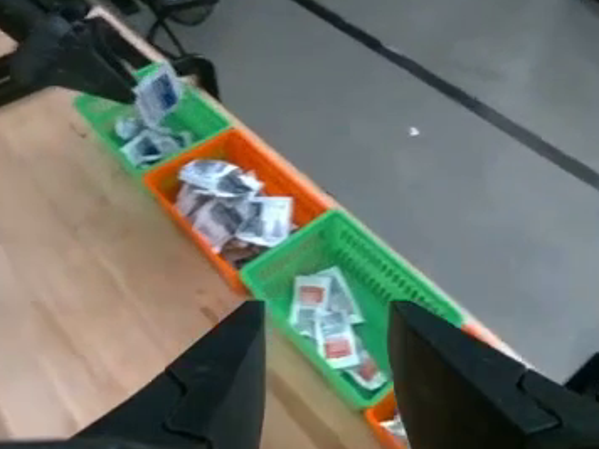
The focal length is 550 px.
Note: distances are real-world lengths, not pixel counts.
Straight-line distance, point (439, 251) to point (312, 347): 1.24 meters.
The depth of point (164, 17) is 2.13 meters.
The distance separating point (519, 27) and point (482, 276) is roughly 1.38 meters.
Looking through the camera, point (519, 27) is about 2.39 meters away.
